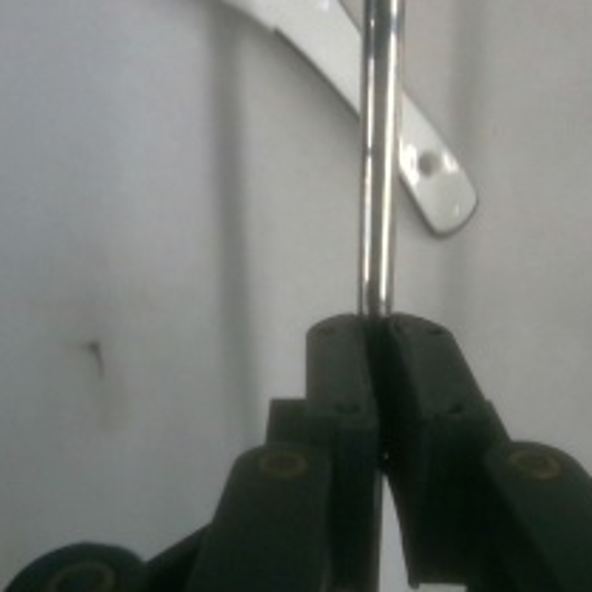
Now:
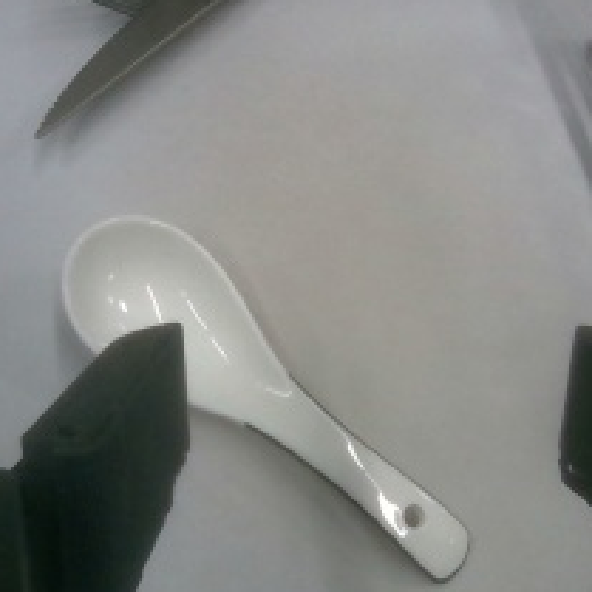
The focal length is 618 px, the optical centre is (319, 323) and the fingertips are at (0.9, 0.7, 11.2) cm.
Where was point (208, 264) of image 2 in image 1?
out of view
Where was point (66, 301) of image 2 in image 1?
out of view
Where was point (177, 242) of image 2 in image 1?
out of view
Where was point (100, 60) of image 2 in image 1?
out of view
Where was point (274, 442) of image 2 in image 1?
[301, 57]
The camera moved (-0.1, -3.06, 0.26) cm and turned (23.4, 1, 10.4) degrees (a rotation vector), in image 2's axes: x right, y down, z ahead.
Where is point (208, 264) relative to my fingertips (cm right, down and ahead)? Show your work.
In image 1: out of view, so can't triangulate
Estimated depth ≈ 17.7 cm
Right of the camera = (x − centre x) × depth / focal length = (208 − 319) × 17.7 / 618 = -3.2 cm
Down from the camera = (y − centre y) × depth / focal length = (264 − 323) × 17.7 / 618 = -1.7 cm
From the fingertips = (right, down, depth) − fingertips = (-3.2, -1.7, 17.7) − (0.9, 0.7, 11.2) = (-4.1, -2.4, 6.5) cm
Between the fingers? no
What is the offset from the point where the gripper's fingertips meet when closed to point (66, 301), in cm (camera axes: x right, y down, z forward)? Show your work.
In image 1: out of view, so can't triangulate
Estimated depth ≈ 16.2 cm
Right of the camera = (x − centre x) × depth / focal length = (66 − 319) × 16.2 / 618 = -6.6 cm
Down from the camera = (y − centre y) × depth / focal length = (301 − 323) × 16.2 / 618 = -0.6 cm
From the fingertips = (right, down, depth) − fingertips = (-6.6, -0.6, 16.2) − (0.9, 0.7, 11.2) = (-7.5, -1.3, 5.0) cm
Between the fingers? no
